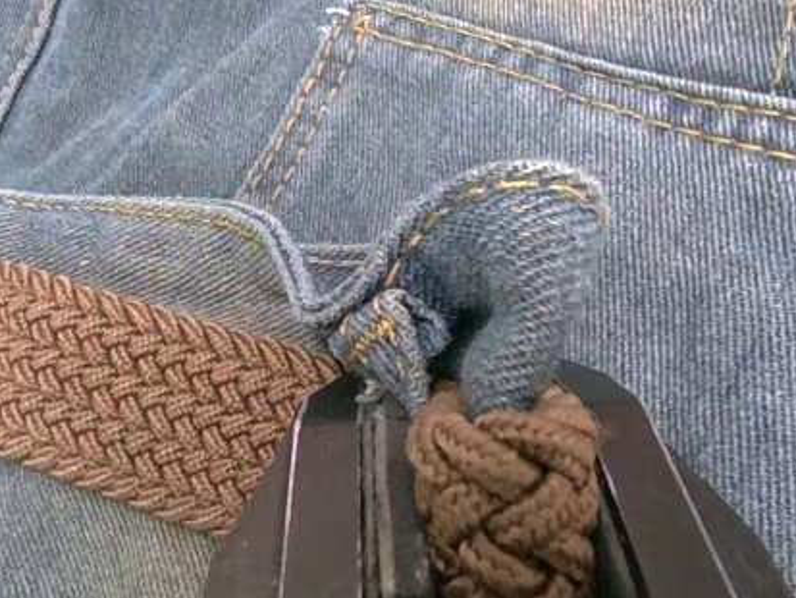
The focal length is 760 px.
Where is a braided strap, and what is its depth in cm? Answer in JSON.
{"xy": [160, 409], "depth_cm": 10.0}
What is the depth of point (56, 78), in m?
0.163
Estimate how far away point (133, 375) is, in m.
0.104
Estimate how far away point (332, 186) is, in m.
0.123
